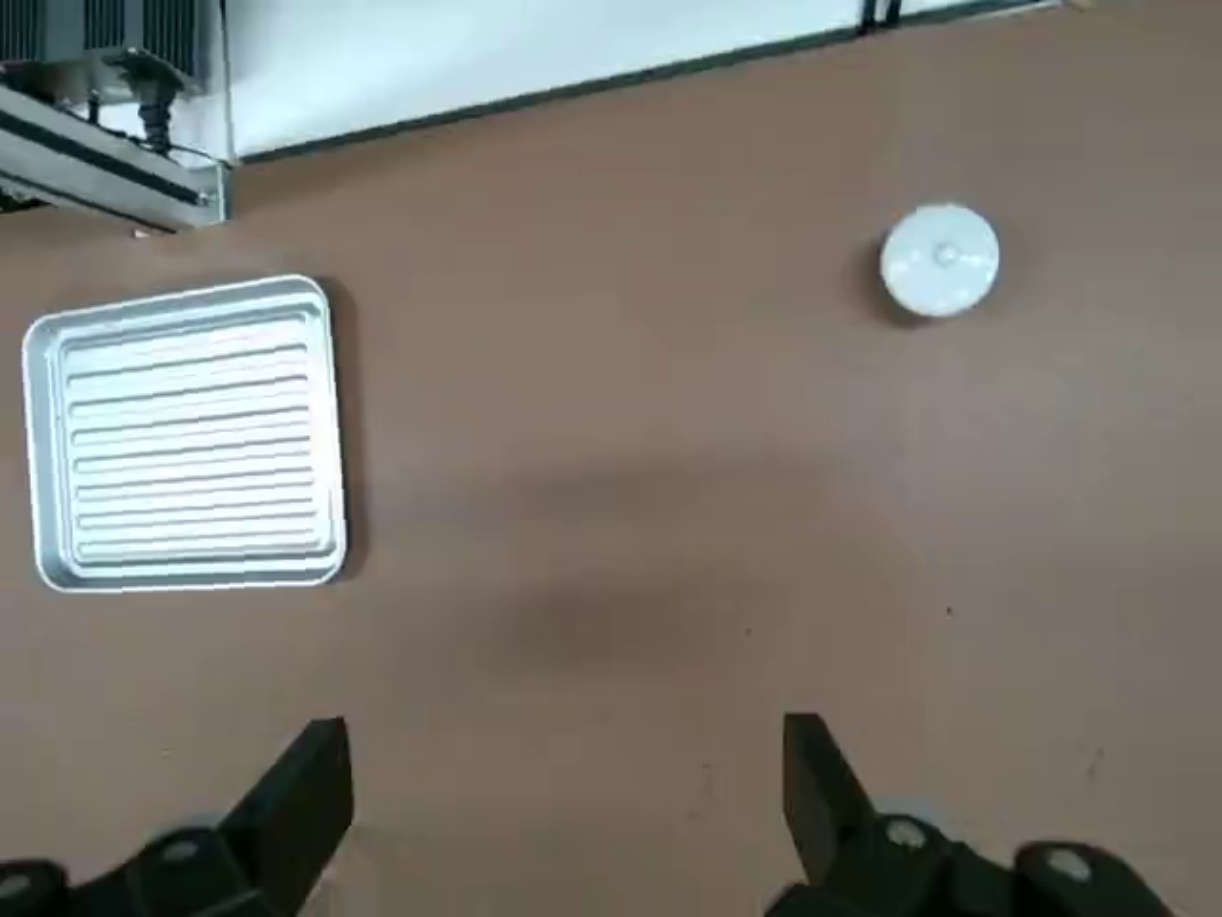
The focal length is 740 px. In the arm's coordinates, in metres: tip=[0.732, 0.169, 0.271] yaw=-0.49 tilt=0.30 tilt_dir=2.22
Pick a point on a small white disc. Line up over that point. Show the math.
Small white disc: pixel (940, 253)
Spot straight below the gripper: (727, 562)
Error right in the image ≈ 0.105 m
Error up in the image ≈ 0.151 m
Image right, in the arm's axes = (cos(yaw), sin(yaw)) = (cos(-0.49), sin(-0.49)) = (0.882, -0.471)
Image up, in the arm's axes = (-sin(yaw), cos(yaw)) = (0.471, 0.882)
Move = error right × image right + error up × image up = 0.105 × (0.882, -0.471) + 0.151 × (0.471, 0.882) = (0.164, 0.084) m
Goal = tip + move = (0.732, 0.169) + (0.164, 0.084) = (0.896, 0.253) m
Distance to move = √(0.164² + 0.084²) = 0.184 m
Lined up to begin with (within 0.02 m)? 0.184 ≥ 0.02, so no
